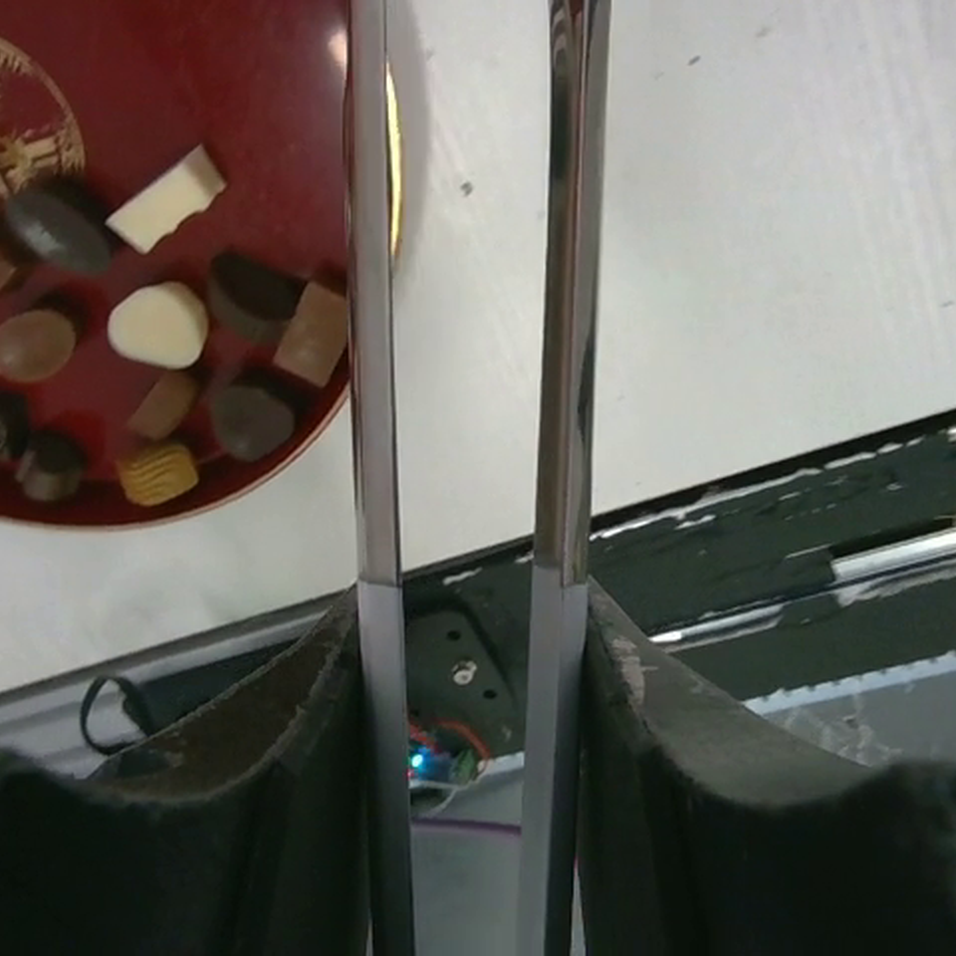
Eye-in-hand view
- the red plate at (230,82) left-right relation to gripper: left
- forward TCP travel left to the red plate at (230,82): 198 mm
